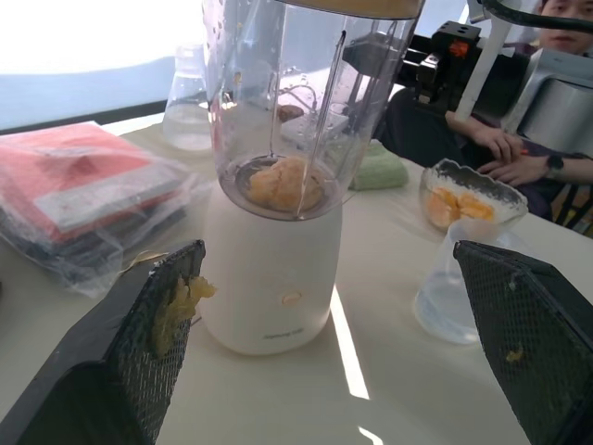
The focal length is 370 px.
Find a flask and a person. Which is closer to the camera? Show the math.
Flask: at (190, 111), depth ≈ 61.2 cm
Person: at (524, 171), depth ≈ 97.8 cm
Compare the depths: 61.2 < 97.8
Closer: flask
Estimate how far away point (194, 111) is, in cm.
61.5
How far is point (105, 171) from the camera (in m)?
0.433
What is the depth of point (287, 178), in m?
0.257
